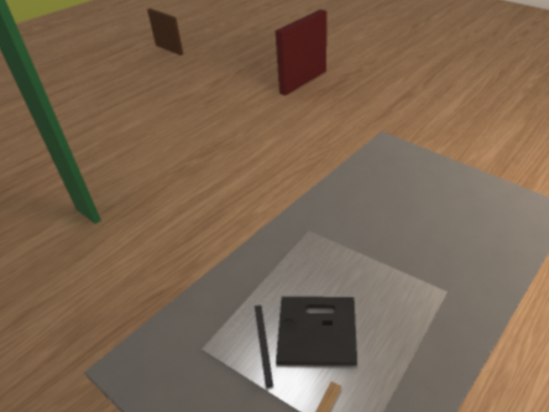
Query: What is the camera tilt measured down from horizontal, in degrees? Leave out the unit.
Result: 42
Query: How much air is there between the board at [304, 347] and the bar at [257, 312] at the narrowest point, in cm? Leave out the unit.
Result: 0.9
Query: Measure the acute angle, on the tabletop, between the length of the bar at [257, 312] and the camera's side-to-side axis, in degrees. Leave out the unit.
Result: 82
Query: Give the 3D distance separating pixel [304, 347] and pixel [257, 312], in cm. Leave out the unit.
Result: 12.9
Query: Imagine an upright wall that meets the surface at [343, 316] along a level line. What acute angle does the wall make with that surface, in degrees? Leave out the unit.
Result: 90
